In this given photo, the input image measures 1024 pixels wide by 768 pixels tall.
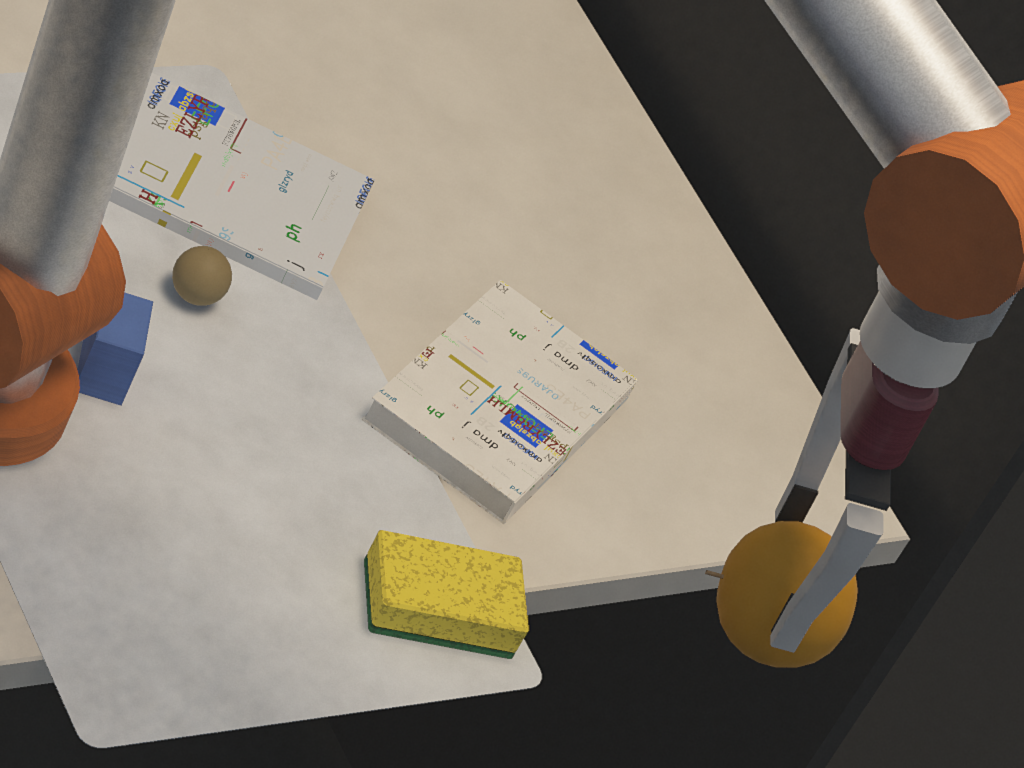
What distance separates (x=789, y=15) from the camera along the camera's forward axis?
2066mm

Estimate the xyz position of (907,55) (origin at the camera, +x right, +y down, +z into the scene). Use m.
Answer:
(0.196, -0.163, 2.045)

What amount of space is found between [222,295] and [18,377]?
0.811 ft

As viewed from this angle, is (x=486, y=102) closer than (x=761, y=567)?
No

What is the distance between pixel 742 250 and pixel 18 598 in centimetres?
74.5

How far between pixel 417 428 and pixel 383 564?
13.9 cm

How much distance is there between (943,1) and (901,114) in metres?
0.79

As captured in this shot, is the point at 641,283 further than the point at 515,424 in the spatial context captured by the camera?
Yes

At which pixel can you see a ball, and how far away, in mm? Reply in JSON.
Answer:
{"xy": [202, 275], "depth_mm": 2718}

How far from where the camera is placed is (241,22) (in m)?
2.97

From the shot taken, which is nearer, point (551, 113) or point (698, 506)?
point (698, 506)

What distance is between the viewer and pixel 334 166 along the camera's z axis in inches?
113.16

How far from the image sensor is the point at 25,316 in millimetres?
2490

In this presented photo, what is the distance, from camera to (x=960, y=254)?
204.1cm

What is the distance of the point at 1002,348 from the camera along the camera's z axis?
2.80 m

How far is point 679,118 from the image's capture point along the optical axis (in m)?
3.09

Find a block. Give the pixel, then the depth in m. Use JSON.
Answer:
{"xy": [115, 352], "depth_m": 2.622}

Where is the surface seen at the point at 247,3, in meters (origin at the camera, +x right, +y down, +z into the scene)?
(-0.192, -0.276, 2.984)

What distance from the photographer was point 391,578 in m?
2.60
